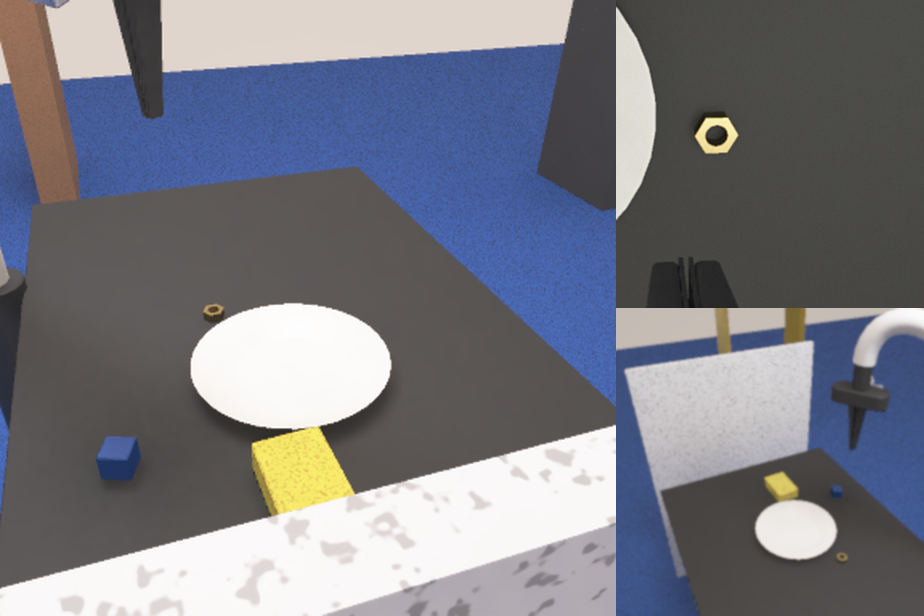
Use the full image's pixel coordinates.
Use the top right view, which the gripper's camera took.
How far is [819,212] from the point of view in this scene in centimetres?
50.9

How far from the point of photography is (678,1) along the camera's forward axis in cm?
42.1

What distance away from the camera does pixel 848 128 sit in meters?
0.484

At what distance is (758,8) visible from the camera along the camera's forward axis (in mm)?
434

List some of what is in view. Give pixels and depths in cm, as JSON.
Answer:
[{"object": "nut", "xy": [718, 142], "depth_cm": 46.0}]

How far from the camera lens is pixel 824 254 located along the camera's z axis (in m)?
0.525

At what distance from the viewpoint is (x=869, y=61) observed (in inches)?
18.32
